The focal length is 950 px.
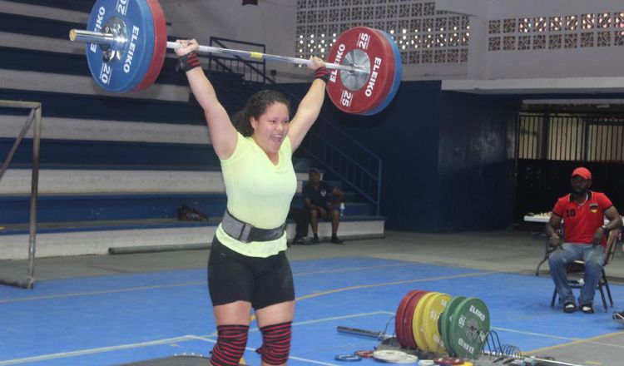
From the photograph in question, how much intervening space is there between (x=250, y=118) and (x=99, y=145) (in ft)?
31.5

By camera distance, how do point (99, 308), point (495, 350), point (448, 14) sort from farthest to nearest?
1. point (448, 14)
2. point (99, 308)
3. point (495, 350)

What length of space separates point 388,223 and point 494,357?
997cm

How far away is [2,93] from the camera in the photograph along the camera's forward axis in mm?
12742

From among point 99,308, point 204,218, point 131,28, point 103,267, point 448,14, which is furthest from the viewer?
point 448,14

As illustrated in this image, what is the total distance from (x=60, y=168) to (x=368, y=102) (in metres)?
6.73

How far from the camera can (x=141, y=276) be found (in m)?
9.48

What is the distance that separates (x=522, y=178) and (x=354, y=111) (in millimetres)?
11179

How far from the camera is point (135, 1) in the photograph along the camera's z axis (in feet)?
16.1

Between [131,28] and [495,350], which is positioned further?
[495,350]

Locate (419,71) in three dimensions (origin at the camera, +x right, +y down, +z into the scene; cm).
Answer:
(173, -178, 1526)

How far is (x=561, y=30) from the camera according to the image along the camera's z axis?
13.9 meters

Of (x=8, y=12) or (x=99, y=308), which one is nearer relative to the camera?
(x=99, y=308)

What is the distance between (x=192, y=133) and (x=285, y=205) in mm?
10934

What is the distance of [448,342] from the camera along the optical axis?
5.79m

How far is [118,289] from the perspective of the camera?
859cm

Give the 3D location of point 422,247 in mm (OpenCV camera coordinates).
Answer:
(1534, 897, 13234)

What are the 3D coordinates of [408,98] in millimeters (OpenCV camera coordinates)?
(1552, -1364, 15359)

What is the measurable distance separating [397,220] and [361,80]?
9.66m

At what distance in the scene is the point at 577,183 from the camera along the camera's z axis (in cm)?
815

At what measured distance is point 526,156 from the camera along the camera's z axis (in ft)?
56.1

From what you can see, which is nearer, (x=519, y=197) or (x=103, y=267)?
(x=103, y=267)

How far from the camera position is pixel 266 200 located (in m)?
3.81
